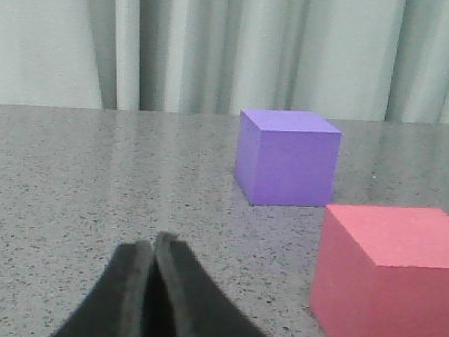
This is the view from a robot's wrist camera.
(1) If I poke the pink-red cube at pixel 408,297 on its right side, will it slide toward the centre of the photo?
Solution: Yes.
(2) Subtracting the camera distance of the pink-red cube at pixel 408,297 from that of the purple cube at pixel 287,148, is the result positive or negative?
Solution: Positive.
